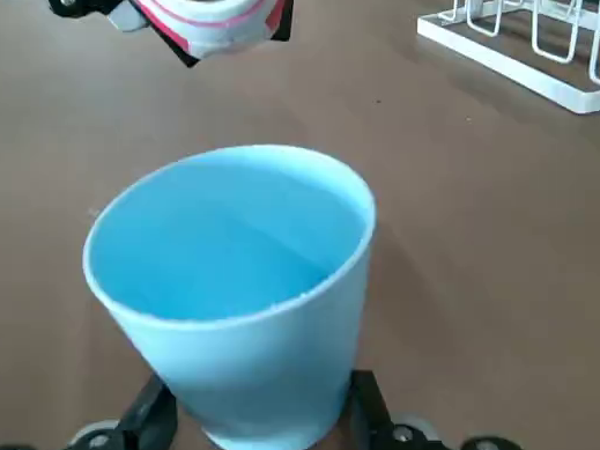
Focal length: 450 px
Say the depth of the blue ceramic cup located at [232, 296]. about 6.7 inches
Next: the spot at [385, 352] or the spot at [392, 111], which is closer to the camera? the spot at [385, 352]
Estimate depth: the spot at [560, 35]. about 16.0 inches
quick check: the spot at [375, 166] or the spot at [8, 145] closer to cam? the spot at [375, 166]
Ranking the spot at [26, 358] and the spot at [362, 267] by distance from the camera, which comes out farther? the spot at [26, 358]
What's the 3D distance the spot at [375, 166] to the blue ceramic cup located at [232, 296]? about 5.9 inches
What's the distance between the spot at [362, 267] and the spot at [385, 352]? about 3.3 inches
